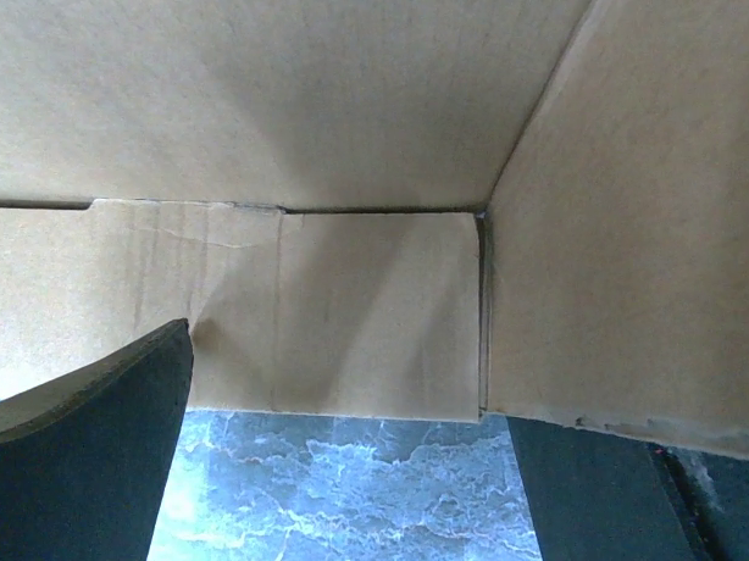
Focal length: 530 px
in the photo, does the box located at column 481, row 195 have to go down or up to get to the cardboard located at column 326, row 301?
down
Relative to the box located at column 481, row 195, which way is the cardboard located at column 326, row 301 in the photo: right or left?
left
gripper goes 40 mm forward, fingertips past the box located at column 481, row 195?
Yes.
